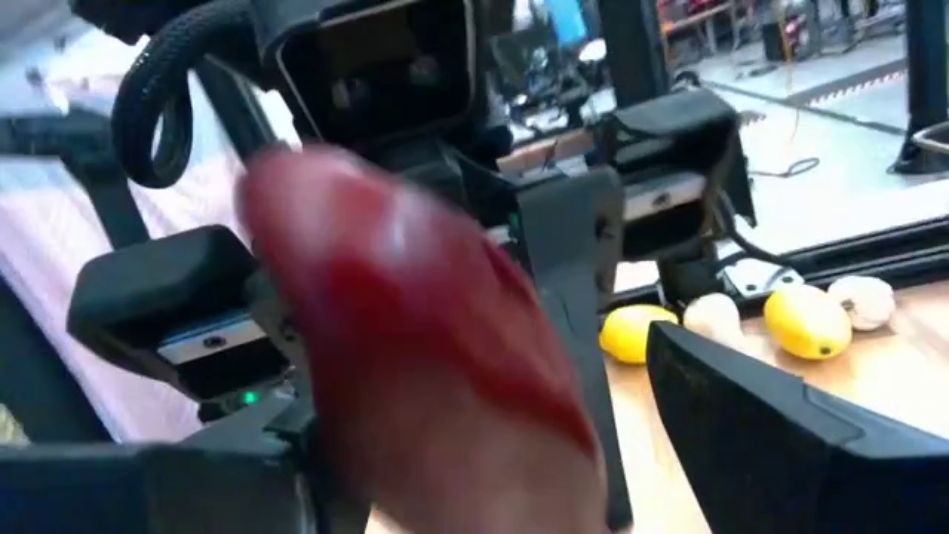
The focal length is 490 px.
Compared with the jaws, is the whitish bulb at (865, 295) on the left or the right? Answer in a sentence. From the hand's current position, the whitish bulb at (865, 295) is to the right.
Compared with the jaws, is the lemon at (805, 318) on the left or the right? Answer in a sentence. From the hand's current position, the lemon at (805, 318) is to the right.
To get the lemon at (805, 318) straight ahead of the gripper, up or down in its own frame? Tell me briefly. The gripper should go down.
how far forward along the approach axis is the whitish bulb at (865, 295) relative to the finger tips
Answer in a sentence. In the gripper's forward direction, the gap from the tips to the whitish bulb at (865, 295) measures 23 cm.
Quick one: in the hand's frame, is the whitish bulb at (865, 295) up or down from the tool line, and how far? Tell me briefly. It's 9 cm down.
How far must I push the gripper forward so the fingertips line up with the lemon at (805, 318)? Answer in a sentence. Along the gripper's pointing direction, the lemon at (805, 318) lies ahead of the fingertips by 23 cm.
